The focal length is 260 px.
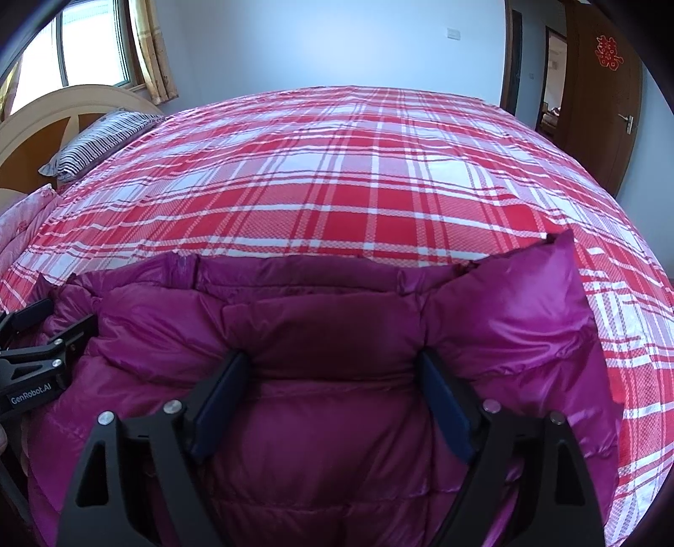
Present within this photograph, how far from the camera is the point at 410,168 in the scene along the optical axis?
0.239 m

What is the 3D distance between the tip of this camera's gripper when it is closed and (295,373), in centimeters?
3.1

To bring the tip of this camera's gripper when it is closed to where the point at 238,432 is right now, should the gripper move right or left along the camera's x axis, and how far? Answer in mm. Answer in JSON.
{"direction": "left", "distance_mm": 36}

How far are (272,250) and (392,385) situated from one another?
0.120 metres

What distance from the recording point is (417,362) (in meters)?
0.100

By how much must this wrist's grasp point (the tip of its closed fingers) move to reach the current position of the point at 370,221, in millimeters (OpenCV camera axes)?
(30, -87, 60)

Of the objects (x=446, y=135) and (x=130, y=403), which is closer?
(x=130, y=403)

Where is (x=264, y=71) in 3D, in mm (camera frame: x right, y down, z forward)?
(-465, -1560, 1335)

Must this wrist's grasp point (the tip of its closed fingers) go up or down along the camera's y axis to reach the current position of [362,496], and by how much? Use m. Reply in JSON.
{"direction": "down", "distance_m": 0.039}

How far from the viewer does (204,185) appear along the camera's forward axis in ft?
0.847

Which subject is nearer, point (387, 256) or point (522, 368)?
point (522, 368)

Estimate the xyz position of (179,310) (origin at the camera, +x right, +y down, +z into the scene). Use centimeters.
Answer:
(-6.9, 1.0, 10.4)

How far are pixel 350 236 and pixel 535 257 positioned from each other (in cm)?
12.1

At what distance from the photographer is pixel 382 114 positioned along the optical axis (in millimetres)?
410

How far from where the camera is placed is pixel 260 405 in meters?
0.094

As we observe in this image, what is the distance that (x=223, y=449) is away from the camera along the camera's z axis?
0.077 meters

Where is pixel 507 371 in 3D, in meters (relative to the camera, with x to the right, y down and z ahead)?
(0.078, 0.036, 0.090)

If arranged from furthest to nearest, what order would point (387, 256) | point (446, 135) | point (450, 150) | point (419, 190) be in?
1. point (446, 135)
2. point (450, 150)
3. point (419, 190)
4. point (387, 256)

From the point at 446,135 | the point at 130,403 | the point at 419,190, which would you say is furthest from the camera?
the point at 446,135

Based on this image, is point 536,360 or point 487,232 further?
point 487,232

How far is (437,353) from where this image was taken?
96 mm

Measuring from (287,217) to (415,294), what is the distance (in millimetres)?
126

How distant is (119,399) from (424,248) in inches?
7.97

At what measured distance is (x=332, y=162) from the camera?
251 mm

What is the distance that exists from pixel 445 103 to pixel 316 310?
77.6 centimetres

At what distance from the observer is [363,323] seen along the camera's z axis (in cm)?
10.0

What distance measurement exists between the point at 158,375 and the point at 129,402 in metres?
0.022
